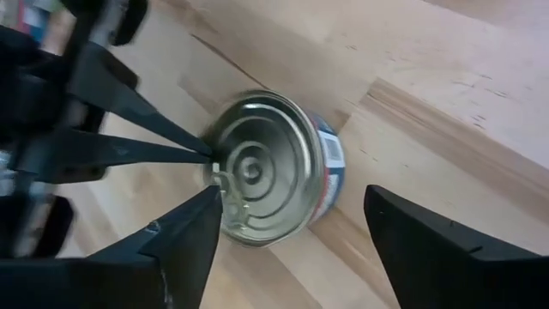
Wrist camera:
depth of the silver-lidded tuna tin
I need it in metres.
0.145 metres
Give me the width of the silver-lidded tuna tin, please. I need it in metres.
0.077 metres
